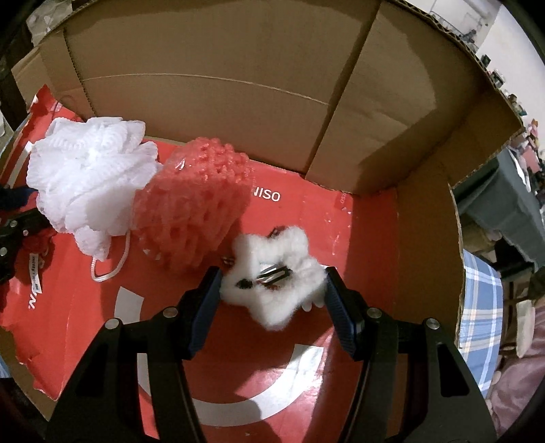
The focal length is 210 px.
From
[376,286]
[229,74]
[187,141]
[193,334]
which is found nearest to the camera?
[193,334]

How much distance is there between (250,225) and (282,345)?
0.081 meters

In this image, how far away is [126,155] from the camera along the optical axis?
0.094m

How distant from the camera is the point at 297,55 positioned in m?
0.078

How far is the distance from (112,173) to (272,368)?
0.477 feet

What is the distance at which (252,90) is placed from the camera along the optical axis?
10.2cm

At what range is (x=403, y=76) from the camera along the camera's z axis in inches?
2.67

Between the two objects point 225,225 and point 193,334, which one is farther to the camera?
point 225,225

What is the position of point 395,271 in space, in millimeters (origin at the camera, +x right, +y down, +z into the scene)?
(77, 34, 111)

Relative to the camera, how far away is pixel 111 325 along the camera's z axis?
5.7 centimetres

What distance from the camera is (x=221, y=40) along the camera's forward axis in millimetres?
75

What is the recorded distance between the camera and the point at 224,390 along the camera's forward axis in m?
0.094

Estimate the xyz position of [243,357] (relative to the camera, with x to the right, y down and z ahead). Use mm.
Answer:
(-17, 85, 106)

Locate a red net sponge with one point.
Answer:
(191, 211)

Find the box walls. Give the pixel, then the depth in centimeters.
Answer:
(238, 102), 11.2 centimeters

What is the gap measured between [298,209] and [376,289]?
0.078m

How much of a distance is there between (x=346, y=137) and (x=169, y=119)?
0.127 m

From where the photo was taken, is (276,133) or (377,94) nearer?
(377,94)

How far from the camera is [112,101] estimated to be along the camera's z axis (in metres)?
0.119

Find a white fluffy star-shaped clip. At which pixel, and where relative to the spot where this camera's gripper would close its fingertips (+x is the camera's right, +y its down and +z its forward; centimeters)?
(273, 276), offset (0.0, -0.3, -1.3)
